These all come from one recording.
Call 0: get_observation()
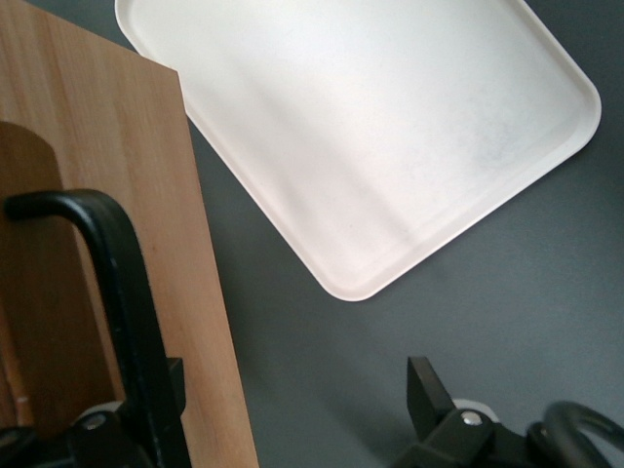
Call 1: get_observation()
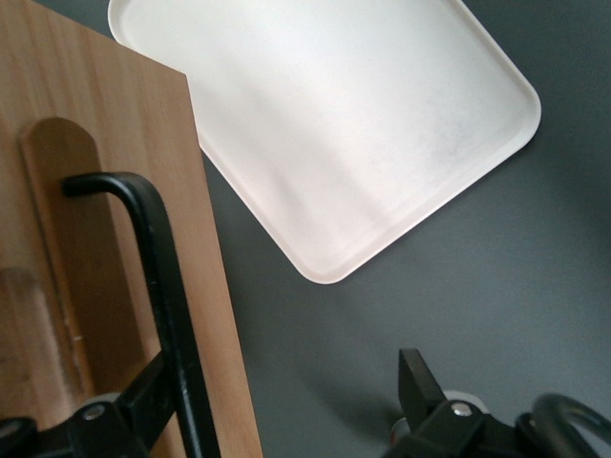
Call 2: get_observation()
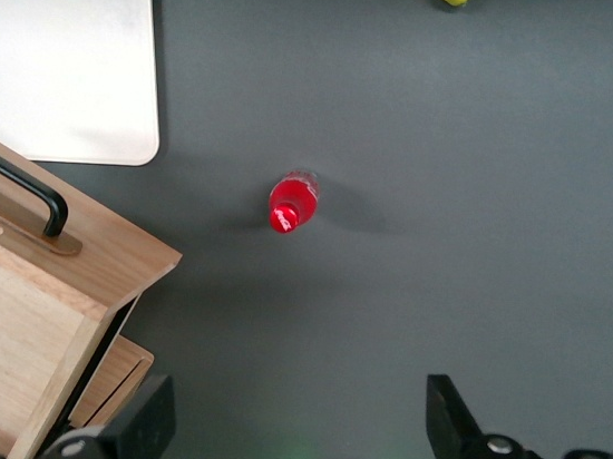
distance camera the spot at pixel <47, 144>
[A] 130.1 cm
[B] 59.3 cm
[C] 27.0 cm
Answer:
[B] 59.3 cm
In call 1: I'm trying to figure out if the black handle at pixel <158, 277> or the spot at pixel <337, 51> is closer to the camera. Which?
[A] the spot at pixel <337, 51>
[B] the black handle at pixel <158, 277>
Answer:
[B] the black handle at pixel <158, 277>
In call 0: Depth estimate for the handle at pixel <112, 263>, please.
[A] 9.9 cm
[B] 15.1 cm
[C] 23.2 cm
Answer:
[A] 9.9 cm
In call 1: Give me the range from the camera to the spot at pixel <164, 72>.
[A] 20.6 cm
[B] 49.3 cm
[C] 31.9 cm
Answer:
[A] 20.6 cm
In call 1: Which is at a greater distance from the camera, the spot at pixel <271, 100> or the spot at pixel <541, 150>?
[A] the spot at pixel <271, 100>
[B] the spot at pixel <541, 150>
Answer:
[A] the spot at pixel <271, 100>
